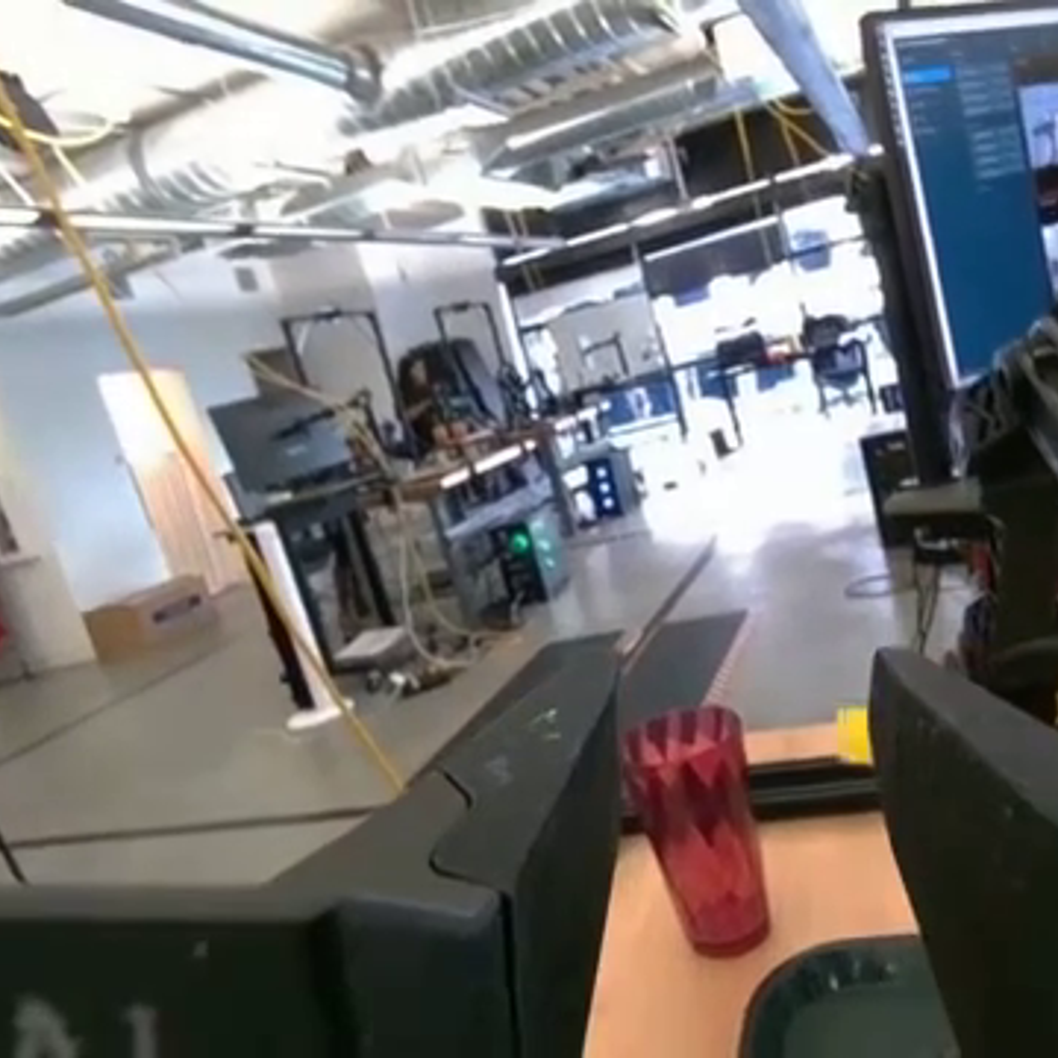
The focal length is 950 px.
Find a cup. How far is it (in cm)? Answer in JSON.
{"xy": [686, 750], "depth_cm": 68.4}
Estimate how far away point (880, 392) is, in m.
5.699
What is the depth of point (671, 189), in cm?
595.5
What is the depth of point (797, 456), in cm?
574.5
